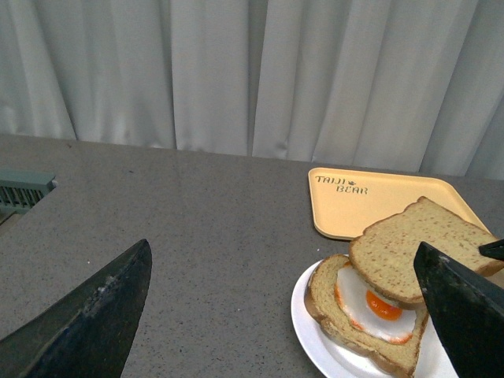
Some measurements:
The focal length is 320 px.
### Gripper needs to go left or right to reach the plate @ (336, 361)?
right

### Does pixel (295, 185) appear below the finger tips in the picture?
no

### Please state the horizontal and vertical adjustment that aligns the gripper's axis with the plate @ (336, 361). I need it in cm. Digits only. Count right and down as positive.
7.9, 24.8

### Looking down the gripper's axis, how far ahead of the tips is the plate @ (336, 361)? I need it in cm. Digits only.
11.5

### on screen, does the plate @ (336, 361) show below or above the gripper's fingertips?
below

